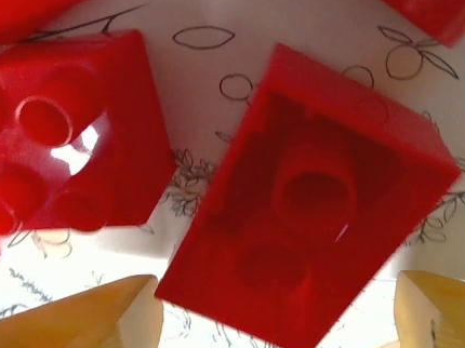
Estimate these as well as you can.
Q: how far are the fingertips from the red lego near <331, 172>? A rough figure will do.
5 centimetres

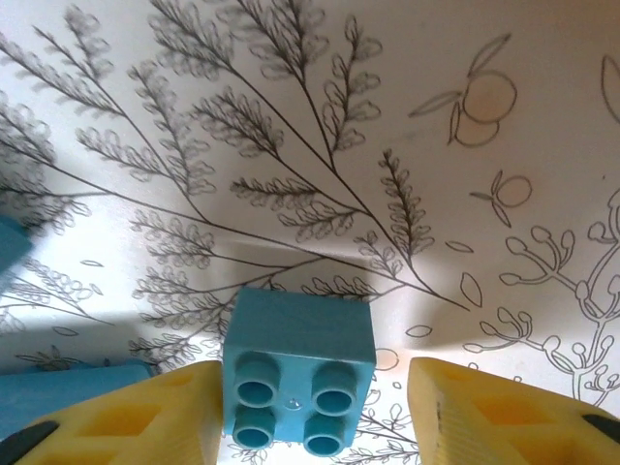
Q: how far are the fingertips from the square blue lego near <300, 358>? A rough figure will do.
2 centimetres

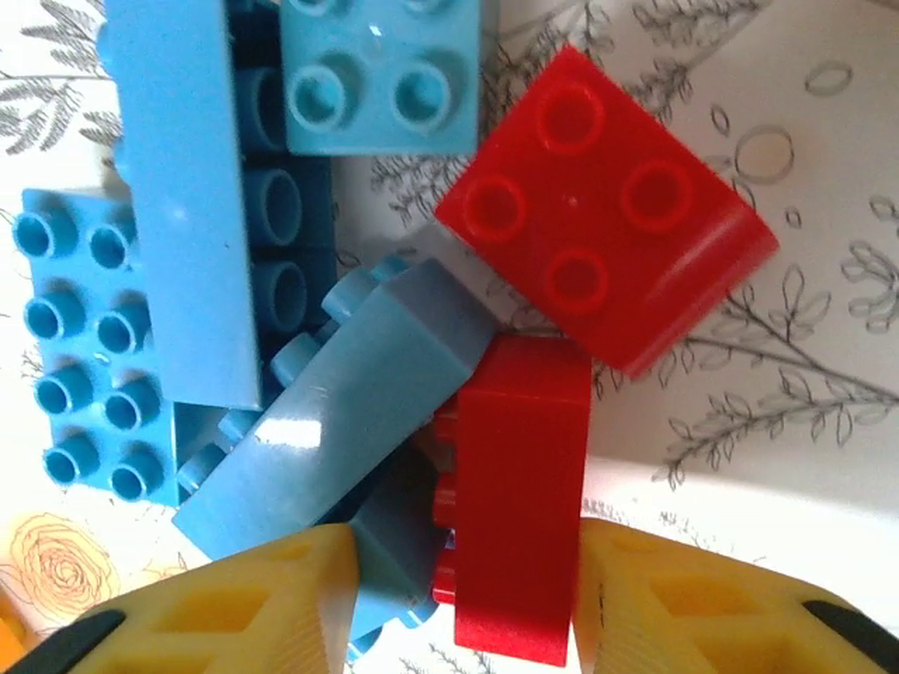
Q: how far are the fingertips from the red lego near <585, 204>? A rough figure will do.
6 centimetres

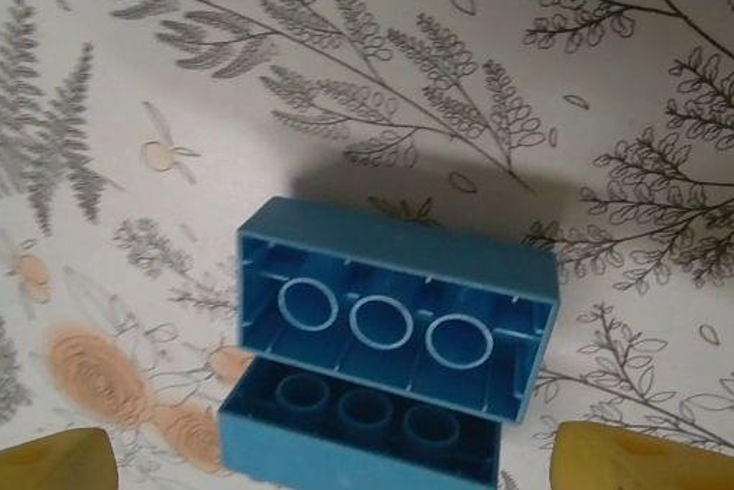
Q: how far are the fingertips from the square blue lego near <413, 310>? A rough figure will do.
3 centimetres

